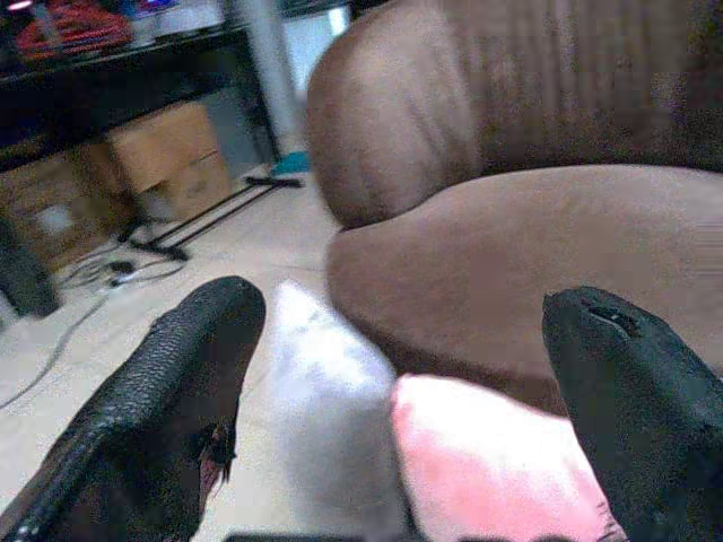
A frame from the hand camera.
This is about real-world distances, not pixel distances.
I want to know how far the spot at pixel x=322, y=435 is from the spot at pixel x=440, y=368.
=> 15.4cm
Which object has the greater depth, the spot at pixel x=453, y=229 or the spot at pixel x=440, y=368?
=> the spot at pixel x=453, y=229
Could you estimate how far the spot at pixel x=415, y=85 is from the camera?
=> 77.3cm
From the viewpoint of this shot, is the spot at pixel x=383, y=217 under 100cm away? Return a boolean.
=> true
